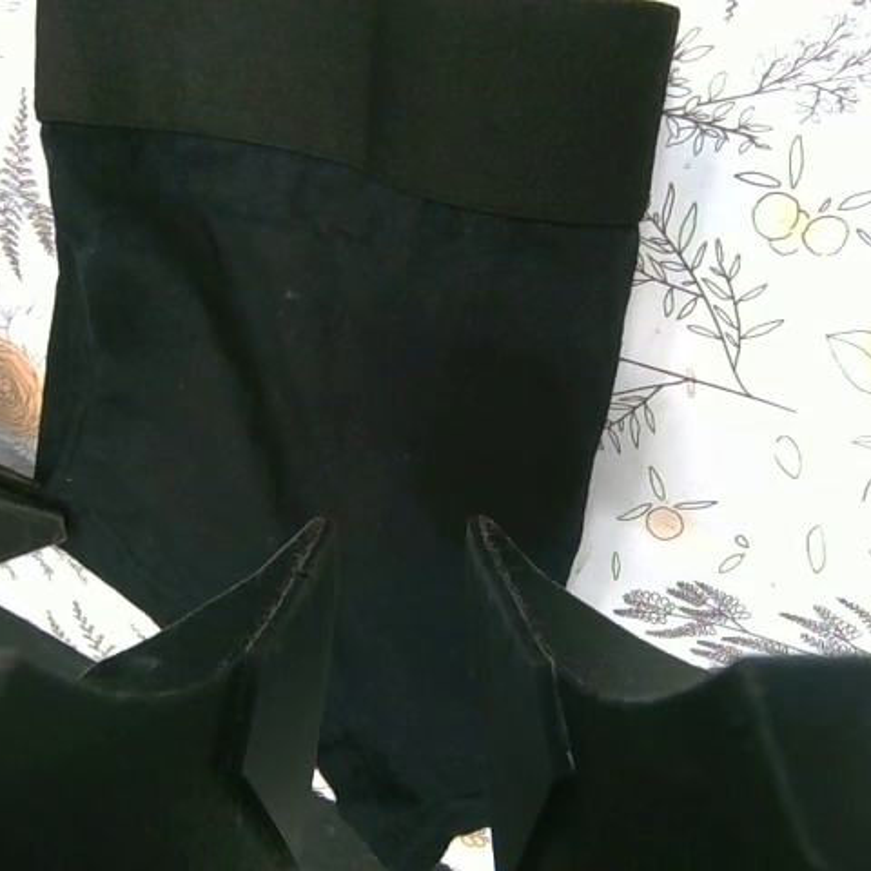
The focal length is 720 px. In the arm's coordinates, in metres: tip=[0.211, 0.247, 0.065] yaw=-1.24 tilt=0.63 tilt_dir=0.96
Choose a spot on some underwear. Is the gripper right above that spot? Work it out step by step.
Underwear: pixel (347, 218)
Where the gripper would land: (476, 452)
Gap right in the image: about -0.037 m
Gap up in the image: about 0.059 m
Image right, in the arm's axes = (cos(yaw), sin(yaw)) = (cos(-1.24), sin(-1.24)) = (0.325, -0.946)
Image up, in the arm's axes = (-sin(yaw), cos(yaw)) = (0.946, 0.325)
Move = gap right * image right + gap up * image up = -0.037 * (0.325, -0.946) + 0.059 * (0.946, 0.325) = (0.044, 0.054) m
Goal = tip + move = (0.211, 0.247) + (0.044, 0.054) = (0.255, 0.301) m
Distance to move = sqrt(0.044^2 + 0.054^2) = 0.070 m
Lined up (within 0.02 m)? 0.070 >= 0.02, so no
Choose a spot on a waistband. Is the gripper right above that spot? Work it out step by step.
Waistband: pixel (505, 107)
Where the gripper would land: (476, 452)
Gap right in the image: about 0.006 m
Gap up in the image: about 0.084 m
Image right, in the arm's axes = (cos(yaw), sin(yaw)) = (cos(-1.24), sin(-1.24)) = (0.325, -0.946)
Image up, in the arm's axes = (-sin(yaw), cos(yaw)) = (0.946, 0.325)
Move = gap right * image right + gap up * image up = 0.006 * (0.325, -0.946) + 0.084 * (0.946, 0.325) = (0.081, 0.022) m
Goal = tip + move = (0.211, 0.247) + (0.081, 0.022) = (0.292, 0.269) m
Distance to move = sqrt(0.081^2 + 0.022^2) = 0.084 m
Lined up (within 0.02 m)? 0.084 >= 0.02, so no
